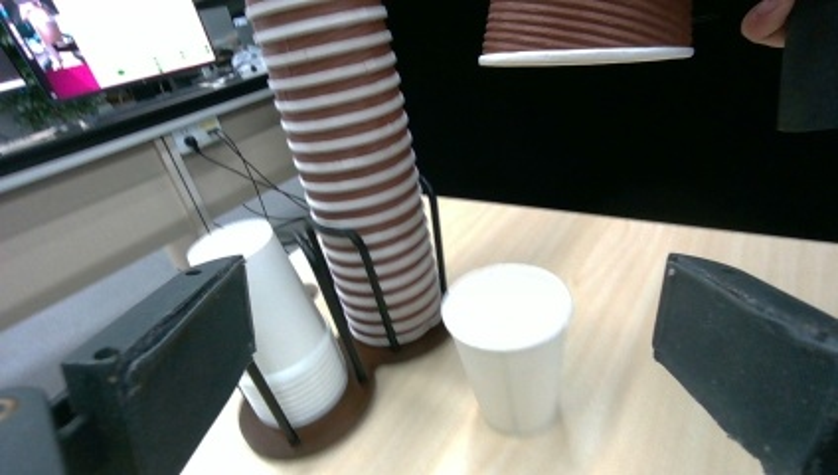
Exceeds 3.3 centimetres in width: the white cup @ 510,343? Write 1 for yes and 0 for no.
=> 1
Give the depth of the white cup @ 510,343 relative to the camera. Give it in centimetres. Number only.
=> 22.8
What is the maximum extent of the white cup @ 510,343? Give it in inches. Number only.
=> 4.2
